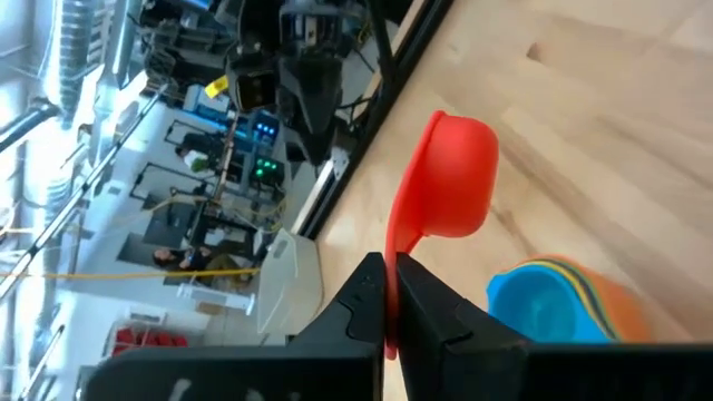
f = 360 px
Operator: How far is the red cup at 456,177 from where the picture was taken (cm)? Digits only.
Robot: 11.7
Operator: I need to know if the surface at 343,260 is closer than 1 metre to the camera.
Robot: yes
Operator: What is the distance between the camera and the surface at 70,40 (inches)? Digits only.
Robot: 142.3
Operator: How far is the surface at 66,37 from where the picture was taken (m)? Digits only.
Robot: 3.567
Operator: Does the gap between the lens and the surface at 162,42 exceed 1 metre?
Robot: no
